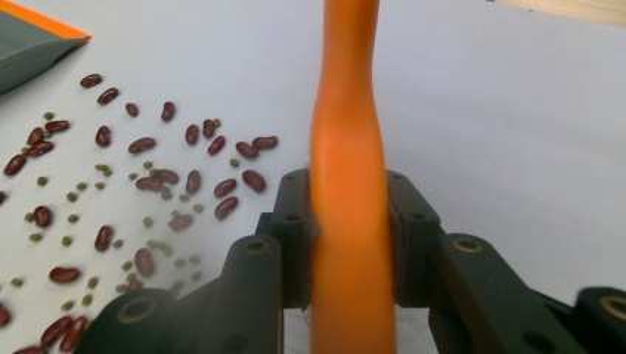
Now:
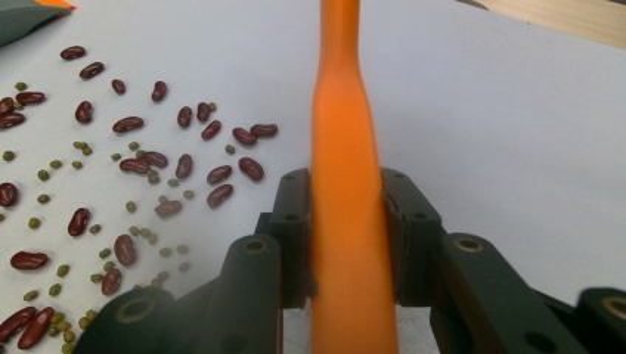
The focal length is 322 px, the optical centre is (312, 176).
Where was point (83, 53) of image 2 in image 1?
[100, 80]
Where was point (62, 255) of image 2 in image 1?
[91, 269]
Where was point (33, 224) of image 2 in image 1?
[65, 242]
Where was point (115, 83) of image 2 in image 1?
[129, 106]
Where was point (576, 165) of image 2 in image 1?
[579, 158]
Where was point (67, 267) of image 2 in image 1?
[95, 279]
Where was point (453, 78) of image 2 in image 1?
[451, 76]
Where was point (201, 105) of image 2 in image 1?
[206, 122]
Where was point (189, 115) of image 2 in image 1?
[196, 132]
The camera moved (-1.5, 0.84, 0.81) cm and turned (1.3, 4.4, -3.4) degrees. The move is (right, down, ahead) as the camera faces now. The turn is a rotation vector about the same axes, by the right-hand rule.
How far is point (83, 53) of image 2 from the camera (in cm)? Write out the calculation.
In image 1: (100, 80)
Lens distortion: small
With the camera's turn undone = (100, 80) rotated by (-1.3, -4.4, 3.4) degrees = (71, 69)
Shift in y = 69 - 53 = 16 px
Pixels from centre = 69 - 176 = -107 px
Depth = (focal length · move down - pixels from centre · move ahead) / shift = (322 · 0.84 - (-107) · 0.81) / 16 = (270.48 - (-86.67)) / 16 = 357.15 / 16 = 22.3 cm
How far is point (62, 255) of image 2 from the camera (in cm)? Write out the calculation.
In image 1: (91, 269)
Lens distortion: small
With the camera's turn undone = (91, 269) rotated by (-1.3, -4.4, 3.4) degrees = (45, 268)
Shift in x = 45 - 62 = -17 px
Pixels from centre = 45 - 312 = -267 px
Depth = (focal length · move right - pixels from centre · move ahead) / shift = (322 · (-1.5) - (-267) · 0.81) / (-17) = (-483 - (-216.27)) / (-17) = -266.73 / (-17) = 15.7 cm
